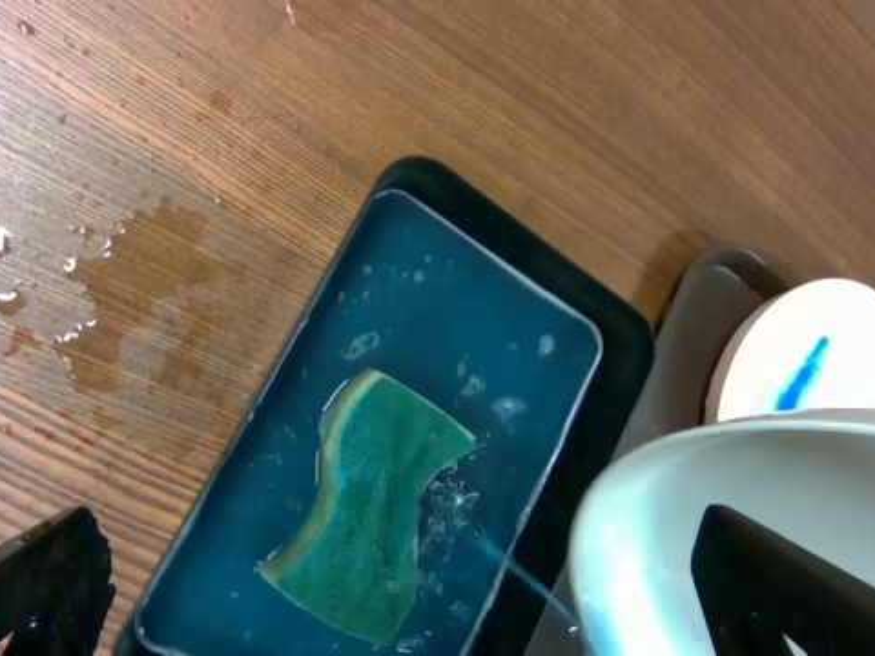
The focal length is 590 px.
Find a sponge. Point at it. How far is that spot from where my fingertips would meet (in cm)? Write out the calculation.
Where the fingertips would meet: pixel (395, 538), depth ≈ 9.5 cm
Sponge: pixel (345, 567), depth ≈ 27.9 cm
Forward = object depth - fingertip depth = 27.9 - 9.5 = 18.4 cm
Right of the fingertips ≈ -2.5 cm
Down from the fingertips ≈ 7.9 cm
Straight-line distance = sqrt(forward^2 + right^2 + down^2) = sqrt(18.4^2 + (-2.5)^2 + 7.9^2) = 20.2 cm
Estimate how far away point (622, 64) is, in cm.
37.5
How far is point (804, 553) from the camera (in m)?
0.075
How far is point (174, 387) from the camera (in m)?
0.277
